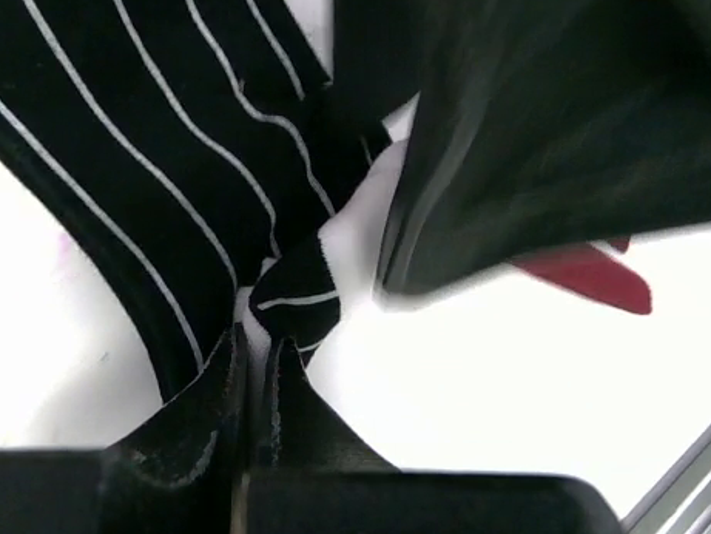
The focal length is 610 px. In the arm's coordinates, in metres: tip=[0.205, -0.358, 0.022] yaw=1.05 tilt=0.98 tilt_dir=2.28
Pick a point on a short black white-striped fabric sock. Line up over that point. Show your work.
Short black white-striped fabric sock: at (116, 42)
Spot straight below the gripper: (243, 341)
Error right in the picture ≈ -0.035 m
Error up in the picture ≈ 0.073 m
Picture right, in the arm's axes = (cos(yaw), sin(yaw)) = (cos(1.05), sin(1.05)) = (0.498, 0.867)
Picture up, in the arm's axes = (-sin(yaw), cos(yaw)) = (-0.867, 0.498)
Move = error right · picture right + error up · picture up = -0.035 · (0.498, 0.867) + 0.073 · (-0.867, 0.498) = (-0.081, 0.006) m
Goal = tip + move = (0.205, -0.358) + (-0.081, 0.006) = (0.124, -0.352) m
Length of the move = √((-0.081)² + 0.006²) = 0.081 m
Already lined up (within 0.02 m)? 0.081 ≥ 0.02, so no
